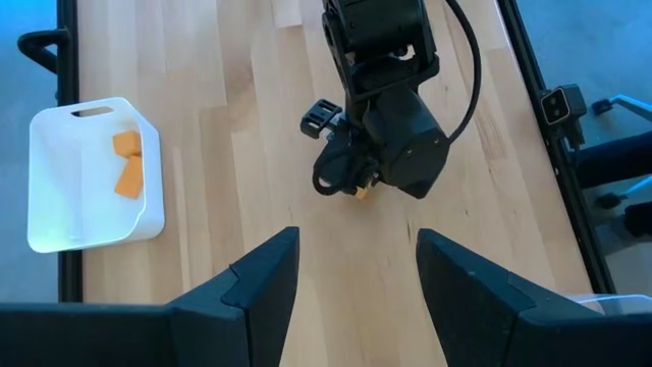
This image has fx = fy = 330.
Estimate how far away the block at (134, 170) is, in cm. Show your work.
Physical size ≈ 6.4 cm
Edges: (126, 195), (139, 156)
Size in the image = √((139 - 126)² + (195 - 156)²) = 41 px
Depth = focal length × physical size / size in the image = 330 × 6.4 / 41 = 51.5 cm
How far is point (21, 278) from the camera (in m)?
1.335
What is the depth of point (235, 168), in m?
0.510
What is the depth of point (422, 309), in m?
0.456
